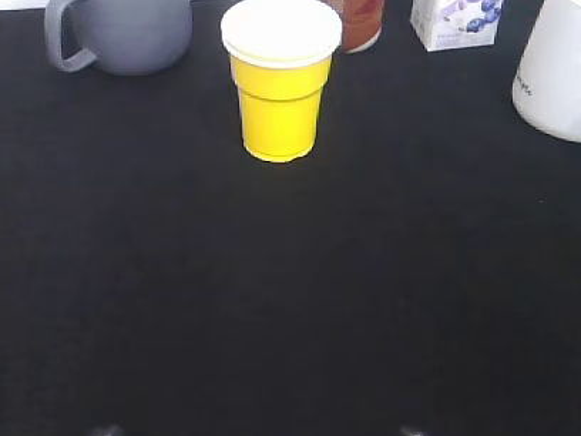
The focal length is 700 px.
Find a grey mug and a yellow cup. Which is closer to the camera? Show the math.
Grey mug: pixel (133, 19), depth ≈ 49.8 cm
Yellow cup: pixel (282, 39), depth ≈ 41.0 cm
Depths: 41.0 < 49.8
Closer to the camera: yellow cup
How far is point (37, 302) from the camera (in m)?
0.377
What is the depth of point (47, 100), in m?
0.512
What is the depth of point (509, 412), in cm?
32.3
